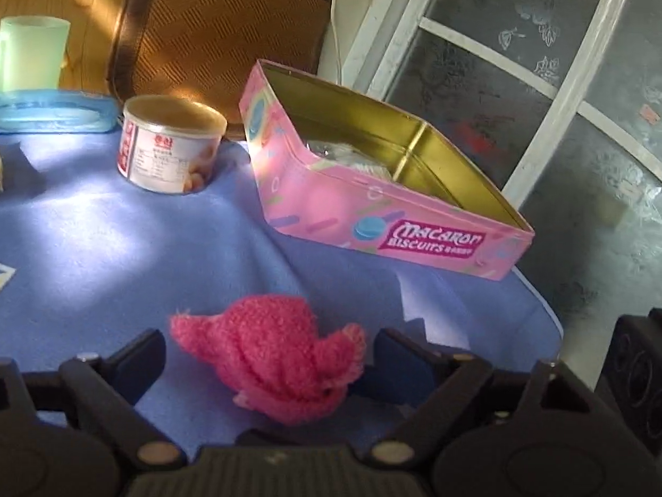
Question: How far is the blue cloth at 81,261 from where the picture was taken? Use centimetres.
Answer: It's 21.7 centimetres away.

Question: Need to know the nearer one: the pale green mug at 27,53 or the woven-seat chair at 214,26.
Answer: The pale green mug is closer to the camera.

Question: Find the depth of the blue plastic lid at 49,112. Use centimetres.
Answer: I'd estimate 31.3 centimetres.

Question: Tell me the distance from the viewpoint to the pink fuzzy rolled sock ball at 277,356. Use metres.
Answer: Its depth is about 0.159 metres.

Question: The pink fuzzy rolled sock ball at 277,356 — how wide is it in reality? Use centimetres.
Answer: About 5.6 centimetres.

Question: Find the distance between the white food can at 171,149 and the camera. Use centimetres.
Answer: I'd estimate 28.3 centimetres.

